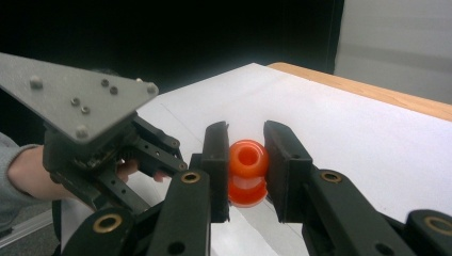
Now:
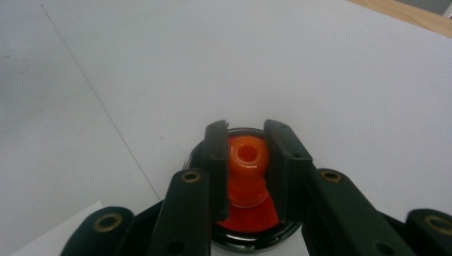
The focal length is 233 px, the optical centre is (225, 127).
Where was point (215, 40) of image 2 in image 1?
[266, 118]
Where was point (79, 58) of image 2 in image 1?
[192, 131]
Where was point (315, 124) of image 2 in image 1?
[327, 158]
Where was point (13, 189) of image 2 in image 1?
hidden
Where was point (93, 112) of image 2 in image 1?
hidden
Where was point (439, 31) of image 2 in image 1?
[410, 106]
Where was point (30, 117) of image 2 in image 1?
hidden
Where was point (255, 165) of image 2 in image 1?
moved
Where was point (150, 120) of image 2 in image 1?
hidden
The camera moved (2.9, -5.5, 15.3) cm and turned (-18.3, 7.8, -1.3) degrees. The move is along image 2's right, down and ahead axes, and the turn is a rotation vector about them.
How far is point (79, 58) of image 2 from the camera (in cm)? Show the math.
Match in image 1: (192, 131)
Lens distortion: small
Without the rotation = (192, 131) rotated by (18.3, -7.8, 1.3) degrees = (157, 52)
Disparity in x = 157 - 79 = 78 px
Pixels from centre = 157 - 225 = -68 px
Depth = (focal length * move right - pixels from centre * move ahead) / disparity = (233 * 2.9 - (-68) * 15.3) / 78 = (675.7 - (-1040.4)) / 78 = 1716.1 / 78 = 22.0 cm
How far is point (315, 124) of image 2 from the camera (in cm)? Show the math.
Match in image 1: (327, 158)
Lens distortion: small
Without the rotation = (327, 158) rotated by (18.3, -7.8, 1.3) degrees = (292, 85)
Disparity in y = 85 - 124 = -39 px
Pixels from centre = 85 - 127 = -42 px
Depth = (focal length * move down - pixels from centre * move ahead) / disparity = (233 * (-5.5) - (-42) * 15.3) / (-39) = (-1281.5 - (-642.6)) / (-39) = -638.9 / (-39) = 16.4 cm
